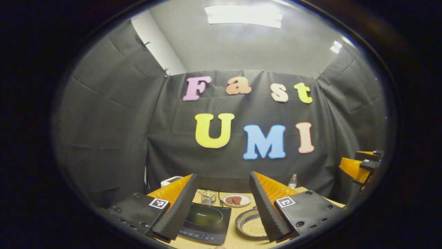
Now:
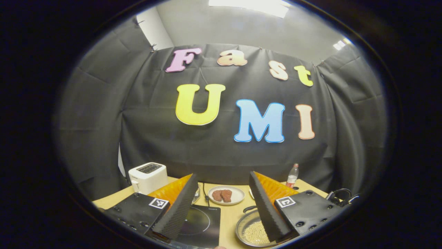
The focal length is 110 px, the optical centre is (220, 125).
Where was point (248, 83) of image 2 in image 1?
[253, 109]
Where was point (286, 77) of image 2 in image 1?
[286, 99]
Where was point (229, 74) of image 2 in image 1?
[237, 102]
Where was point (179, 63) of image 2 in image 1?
[193, 92]
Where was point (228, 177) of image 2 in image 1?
[239, 188]
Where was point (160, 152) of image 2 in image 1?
[183, 169]
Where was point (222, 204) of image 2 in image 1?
[233, 206]
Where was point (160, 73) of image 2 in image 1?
[177, 102]
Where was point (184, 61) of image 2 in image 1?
[198, 90]
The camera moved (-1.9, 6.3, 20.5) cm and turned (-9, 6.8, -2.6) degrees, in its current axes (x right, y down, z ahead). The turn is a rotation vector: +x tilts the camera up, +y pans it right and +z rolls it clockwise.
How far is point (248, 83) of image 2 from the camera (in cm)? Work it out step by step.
In image 1: (253, 109)
Lens distortion: too large to triangulate
Depth ≈ 81.0 cm
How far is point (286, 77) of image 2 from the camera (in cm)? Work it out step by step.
In image 1: (286, 99)
Lens distortion: too large to triangulate
Depth ≈ 83.2 cm
